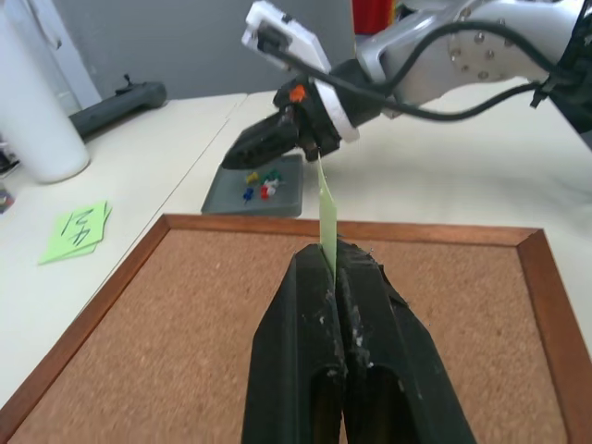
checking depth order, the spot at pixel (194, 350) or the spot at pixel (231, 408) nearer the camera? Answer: the spot at pixel (231, 408)
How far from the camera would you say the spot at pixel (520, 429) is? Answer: ~0.152 m
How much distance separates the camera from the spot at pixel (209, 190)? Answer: ~0.351 m
